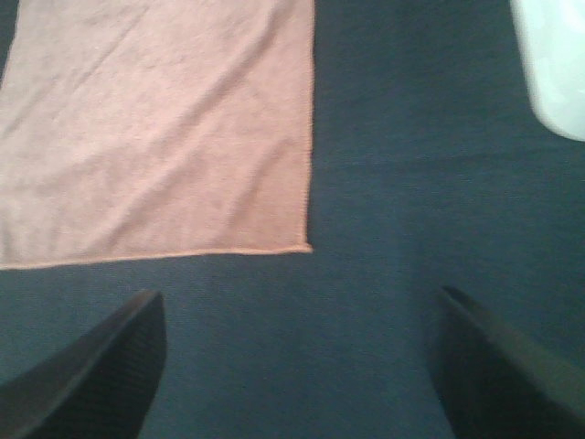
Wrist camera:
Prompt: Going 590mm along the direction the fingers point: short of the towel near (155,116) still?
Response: no

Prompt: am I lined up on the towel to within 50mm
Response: no

